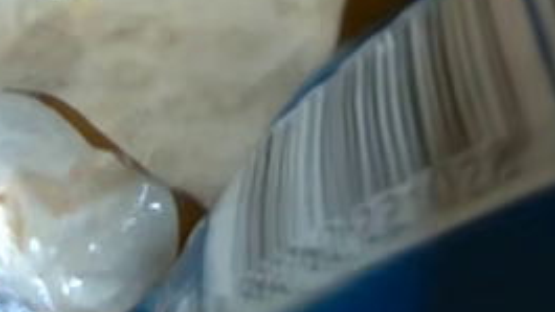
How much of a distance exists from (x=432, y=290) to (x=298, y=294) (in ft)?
0.043

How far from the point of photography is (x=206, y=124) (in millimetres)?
104

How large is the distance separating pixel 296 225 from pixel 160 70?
4.1 centimetres

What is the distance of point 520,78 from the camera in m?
0.059

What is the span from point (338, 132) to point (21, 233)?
0.067 m

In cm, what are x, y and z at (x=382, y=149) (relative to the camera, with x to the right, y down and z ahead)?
(1.0, -0.1, 6.5)

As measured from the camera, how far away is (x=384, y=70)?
0.228 ft

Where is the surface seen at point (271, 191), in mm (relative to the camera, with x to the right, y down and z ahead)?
(-1, 4, 74)

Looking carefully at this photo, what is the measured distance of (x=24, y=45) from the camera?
105 mm

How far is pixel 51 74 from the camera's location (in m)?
0.107

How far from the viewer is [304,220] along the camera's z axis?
0.068 m

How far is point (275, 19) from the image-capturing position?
0.090 m

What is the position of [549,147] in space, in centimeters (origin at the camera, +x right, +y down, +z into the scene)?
(2.3, -0.1, 5.6)

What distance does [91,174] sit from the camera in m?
0.113

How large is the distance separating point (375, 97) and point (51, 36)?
0.187 ft

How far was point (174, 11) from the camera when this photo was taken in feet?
0.309

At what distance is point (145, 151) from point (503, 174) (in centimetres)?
6.6
